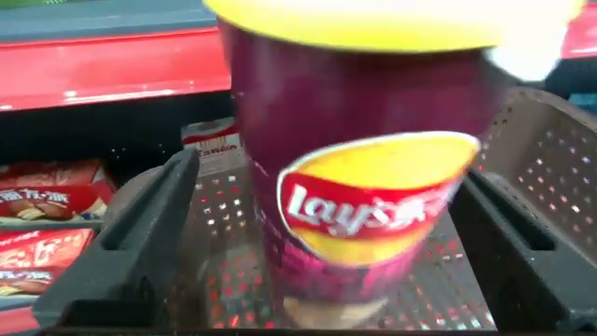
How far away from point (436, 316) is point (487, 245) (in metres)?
0.19

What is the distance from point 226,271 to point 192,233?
0.04 meters

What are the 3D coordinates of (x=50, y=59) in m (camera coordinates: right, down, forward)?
(-0.159, -0.070, 0.196)

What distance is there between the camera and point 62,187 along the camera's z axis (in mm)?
476

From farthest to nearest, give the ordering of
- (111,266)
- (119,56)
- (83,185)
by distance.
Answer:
(83,185), (119,56), (111,266)

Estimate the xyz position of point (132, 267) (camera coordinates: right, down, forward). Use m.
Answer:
(-0.038, 0.023, 0.071)

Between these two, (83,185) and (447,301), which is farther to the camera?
(83,185)

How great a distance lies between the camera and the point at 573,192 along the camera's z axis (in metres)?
0.25

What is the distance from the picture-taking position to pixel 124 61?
0.20 m

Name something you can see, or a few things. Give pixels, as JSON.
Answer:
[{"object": "can", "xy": [354, 215]}]

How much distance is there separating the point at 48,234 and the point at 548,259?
0.54 m

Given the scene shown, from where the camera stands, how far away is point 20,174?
0.48 meters

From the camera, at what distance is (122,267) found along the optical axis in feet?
0.23

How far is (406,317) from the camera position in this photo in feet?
0.79

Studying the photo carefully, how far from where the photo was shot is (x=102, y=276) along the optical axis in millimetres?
68

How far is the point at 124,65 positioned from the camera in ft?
0.64

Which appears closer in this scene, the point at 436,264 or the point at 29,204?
the point at 436,264
